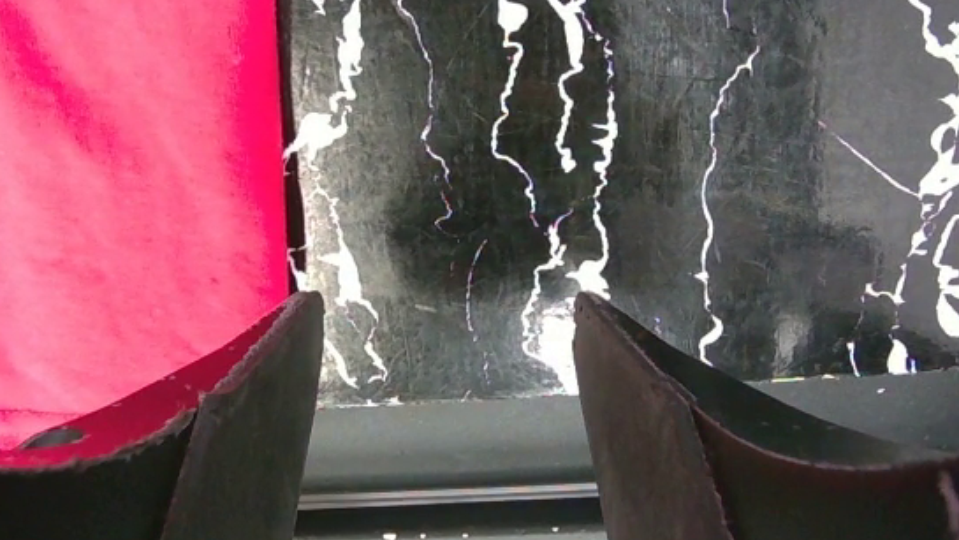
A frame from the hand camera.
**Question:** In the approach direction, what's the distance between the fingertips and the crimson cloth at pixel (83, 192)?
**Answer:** The crimson cloth: 4.0 cm.

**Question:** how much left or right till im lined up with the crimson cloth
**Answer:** Estimate: 9.4 cm to the left.

